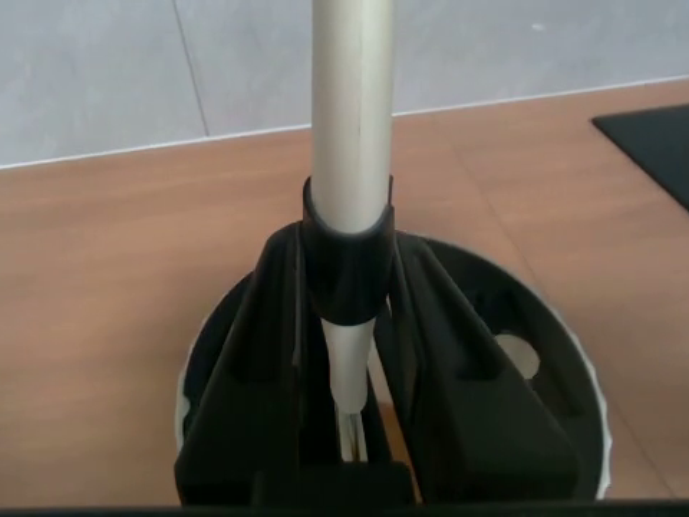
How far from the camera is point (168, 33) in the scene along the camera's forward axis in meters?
0.55

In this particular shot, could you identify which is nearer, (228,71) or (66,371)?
(66,371)

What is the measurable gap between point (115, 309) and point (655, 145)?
0.56 m

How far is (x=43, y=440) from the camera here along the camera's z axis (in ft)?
1.11

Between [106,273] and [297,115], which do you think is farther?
[297,115]

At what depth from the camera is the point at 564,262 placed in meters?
0.40

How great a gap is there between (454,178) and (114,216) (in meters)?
0.38

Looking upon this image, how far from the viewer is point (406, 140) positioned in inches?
21.09

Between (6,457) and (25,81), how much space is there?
458 millimetres

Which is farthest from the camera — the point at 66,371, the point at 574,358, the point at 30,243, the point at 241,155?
the point at 241,155

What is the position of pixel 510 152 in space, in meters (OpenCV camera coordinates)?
(0.181, -0.116, 0.524)

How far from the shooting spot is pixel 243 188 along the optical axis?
563mm

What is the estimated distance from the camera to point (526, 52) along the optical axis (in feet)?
2.00

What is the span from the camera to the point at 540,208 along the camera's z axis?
449mm

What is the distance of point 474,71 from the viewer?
61.0 centimetres

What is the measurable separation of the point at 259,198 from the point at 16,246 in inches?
10.76

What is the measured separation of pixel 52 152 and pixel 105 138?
0.08 meters

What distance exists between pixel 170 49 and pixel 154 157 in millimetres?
135

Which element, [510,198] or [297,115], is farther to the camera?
[297,115]

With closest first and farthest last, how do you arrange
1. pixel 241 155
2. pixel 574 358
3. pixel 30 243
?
pixel 574 358
pixel 30 243
pixel 241 155

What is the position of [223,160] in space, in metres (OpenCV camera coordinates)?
(-0.159, -0.129, 0.598)

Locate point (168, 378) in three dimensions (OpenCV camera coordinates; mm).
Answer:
(-150, 102, 383)

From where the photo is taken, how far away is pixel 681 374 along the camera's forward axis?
0.32 meters
